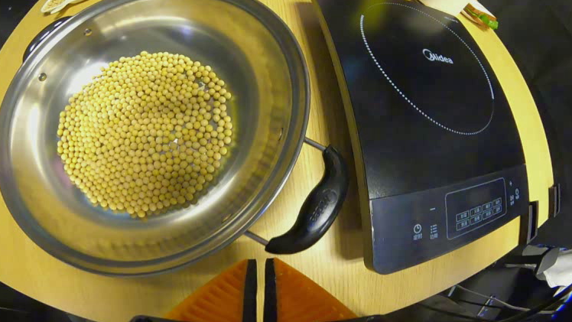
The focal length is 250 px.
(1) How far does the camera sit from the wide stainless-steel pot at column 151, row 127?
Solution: The wide stainless-steel pot at column 151, row 127 appears at a camera distance of 195 mm.
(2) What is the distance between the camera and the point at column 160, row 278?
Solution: The scene depth at the point at column 160, row 278 is 178 mm.
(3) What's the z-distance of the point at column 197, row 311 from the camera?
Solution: From the lens, the point at column 197, row 311 is about 77 mm away.
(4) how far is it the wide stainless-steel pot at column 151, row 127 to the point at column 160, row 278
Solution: The actual distance between the wide stainless-steel pot at column 151, row 127 and the point at column 160, row 278 is close to 160 mm.
